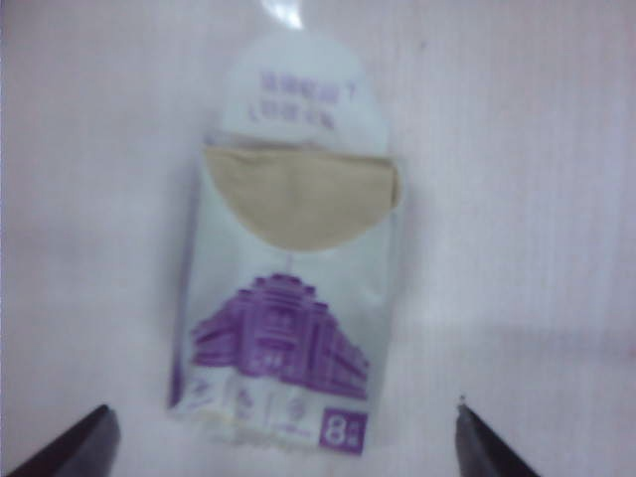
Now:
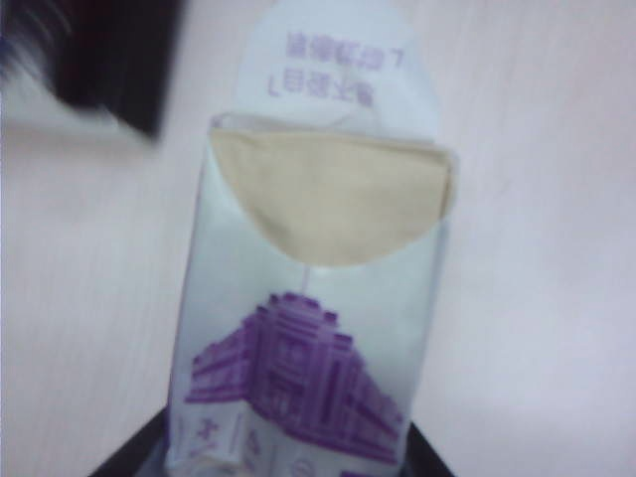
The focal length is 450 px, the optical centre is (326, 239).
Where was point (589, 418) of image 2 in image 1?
[561, 309]
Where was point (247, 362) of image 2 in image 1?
moved
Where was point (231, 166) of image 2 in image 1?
moved
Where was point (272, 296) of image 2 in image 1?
moved
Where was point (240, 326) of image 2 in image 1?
moved
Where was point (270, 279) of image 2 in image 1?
moved
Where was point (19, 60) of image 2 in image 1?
out of view
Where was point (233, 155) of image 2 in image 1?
moved
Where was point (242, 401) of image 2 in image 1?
moved
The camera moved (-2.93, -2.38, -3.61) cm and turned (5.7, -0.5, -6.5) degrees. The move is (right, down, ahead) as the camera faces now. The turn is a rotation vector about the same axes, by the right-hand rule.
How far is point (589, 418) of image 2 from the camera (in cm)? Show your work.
Match in image 1: (561, 309)
Lens distortion: small
With the camera's turn undone = (561, 309) rotated by (-5.7, 0.5, 6.5) degrees = (559, 383)
Parallax in y = 383 − 418 = -35 px
Pixels from centre = 383 − 239 = 144 px
Depth = (focal length × move down − pixels from centre × move ahead) / parallax = (450 × (-2.38) − 144 × (-3.61)) / (-35) = (-1071 − (-519.84)) / (-35) = -551.16 / (-35) = 15.7 cm
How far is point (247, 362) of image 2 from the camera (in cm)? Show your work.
Match in image 1: it moved, so can't triangulate
Estimated depth ≈ 9.2 cm
